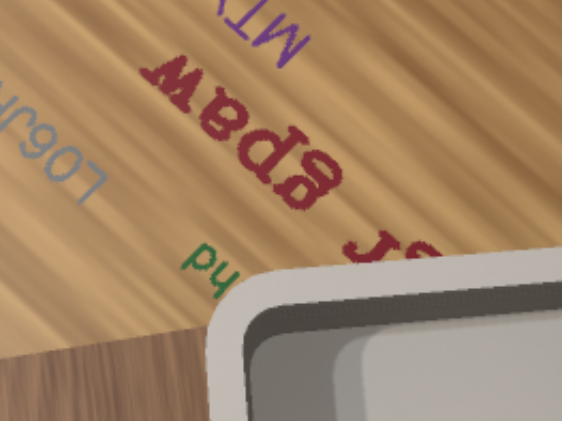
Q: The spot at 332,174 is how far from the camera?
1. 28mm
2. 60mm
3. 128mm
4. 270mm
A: 4
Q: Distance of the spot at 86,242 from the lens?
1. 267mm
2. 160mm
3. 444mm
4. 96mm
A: 1
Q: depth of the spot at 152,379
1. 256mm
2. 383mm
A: 1
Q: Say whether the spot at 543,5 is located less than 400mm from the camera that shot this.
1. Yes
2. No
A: 1
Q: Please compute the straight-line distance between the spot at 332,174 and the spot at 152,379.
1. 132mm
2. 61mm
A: 2
